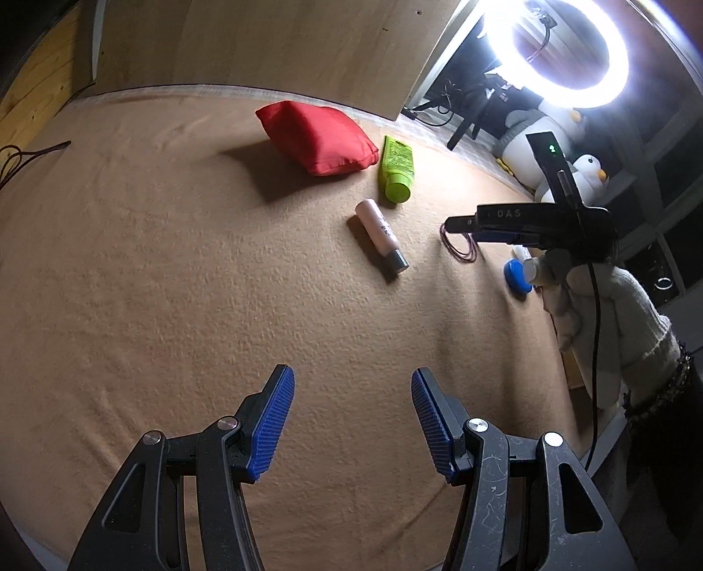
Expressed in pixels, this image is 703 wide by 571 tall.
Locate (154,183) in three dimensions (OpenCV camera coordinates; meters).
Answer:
(-0.183, -0.107, 0.183)

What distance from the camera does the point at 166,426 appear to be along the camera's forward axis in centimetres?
12.4

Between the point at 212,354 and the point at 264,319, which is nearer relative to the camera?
the point at 212,354

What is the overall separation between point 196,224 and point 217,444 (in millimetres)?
181

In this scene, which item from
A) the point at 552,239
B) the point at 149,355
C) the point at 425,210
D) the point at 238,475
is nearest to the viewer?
the point at 238,475

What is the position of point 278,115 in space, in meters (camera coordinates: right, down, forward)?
(-0.073, -0.179, 0.213)

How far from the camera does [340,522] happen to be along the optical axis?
0.446ft

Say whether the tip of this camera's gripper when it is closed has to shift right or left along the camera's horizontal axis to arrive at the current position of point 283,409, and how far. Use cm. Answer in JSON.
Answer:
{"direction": "left", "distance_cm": 2.8}

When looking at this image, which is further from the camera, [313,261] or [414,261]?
[414,261]

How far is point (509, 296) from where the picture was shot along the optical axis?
30.1cm

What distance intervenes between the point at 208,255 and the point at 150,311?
0.202ft

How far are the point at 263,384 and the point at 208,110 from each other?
337mm

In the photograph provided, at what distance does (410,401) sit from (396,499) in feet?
0.255

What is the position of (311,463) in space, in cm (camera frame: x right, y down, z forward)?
(-2.6, 10.5, 15.0)

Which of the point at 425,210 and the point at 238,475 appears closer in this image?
the point at 238,475

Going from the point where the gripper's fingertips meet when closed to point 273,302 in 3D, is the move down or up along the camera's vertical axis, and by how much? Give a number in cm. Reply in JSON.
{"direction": "up", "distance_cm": 3.2}

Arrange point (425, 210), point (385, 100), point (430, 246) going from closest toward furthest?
point (430, 246) < point (425, 210) < point (385, 100)

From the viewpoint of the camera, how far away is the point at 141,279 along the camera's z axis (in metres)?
0.152

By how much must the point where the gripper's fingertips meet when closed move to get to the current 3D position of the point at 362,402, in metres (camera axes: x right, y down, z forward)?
(0.007, 0.037, 0.050)

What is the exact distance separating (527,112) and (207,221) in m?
0.699

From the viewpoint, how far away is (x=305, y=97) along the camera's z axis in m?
0.334

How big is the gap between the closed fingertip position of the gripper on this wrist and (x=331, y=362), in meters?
0.057

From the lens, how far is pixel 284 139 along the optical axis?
218 mm

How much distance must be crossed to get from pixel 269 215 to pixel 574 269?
27.0 centimetres

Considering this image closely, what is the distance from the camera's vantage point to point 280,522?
124 millimetres

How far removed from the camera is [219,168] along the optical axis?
0.217 meters

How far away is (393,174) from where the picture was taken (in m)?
0.272
